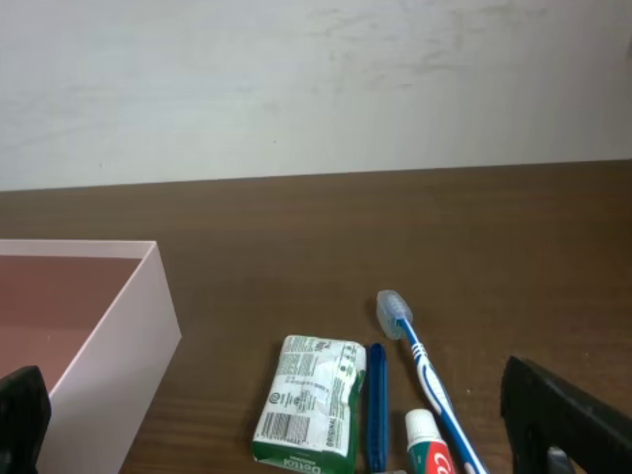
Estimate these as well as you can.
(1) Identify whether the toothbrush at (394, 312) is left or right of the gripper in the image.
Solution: right
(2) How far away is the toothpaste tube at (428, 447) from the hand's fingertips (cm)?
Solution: 18
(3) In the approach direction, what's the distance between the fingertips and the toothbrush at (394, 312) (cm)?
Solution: 20
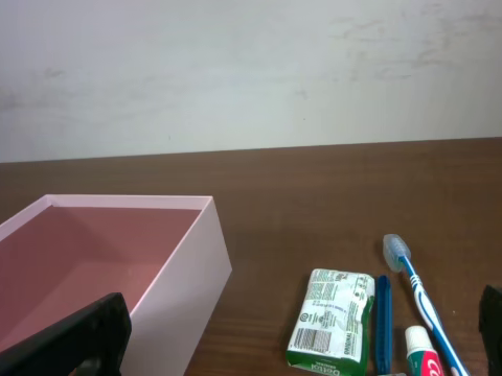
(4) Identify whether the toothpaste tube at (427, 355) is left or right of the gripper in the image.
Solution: right
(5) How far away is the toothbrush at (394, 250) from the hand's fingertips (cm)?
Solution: 26
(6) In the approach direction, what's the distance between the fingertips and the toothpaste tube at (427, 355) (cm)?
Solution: 9
